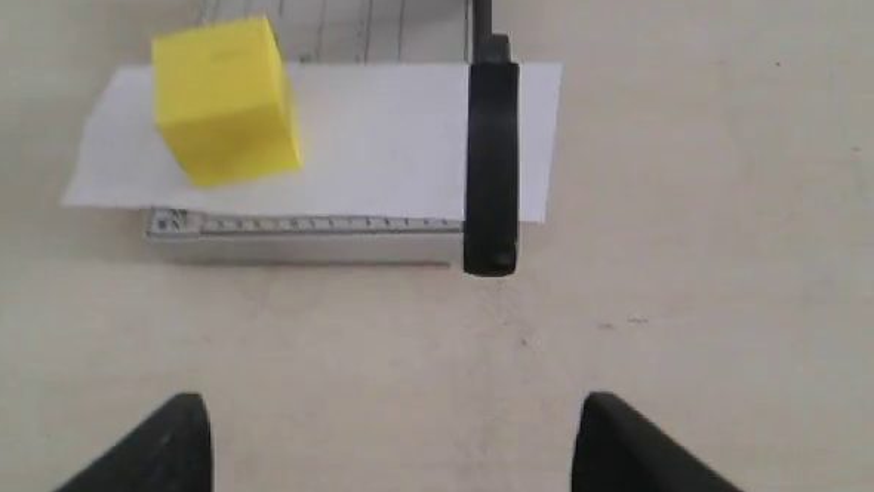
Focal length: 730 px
[request] After a horizontal flip of this photo, the yellow cube near (224, 101) would be on which side of the gripper: right or left?
[A] left [B] right
[reply] [B]
[request] Should the gripper head right in the camera's view if it wants to get sideways closer to the yellow cube near (224, 101)?
[A] yes [B] no
[reply] [B]
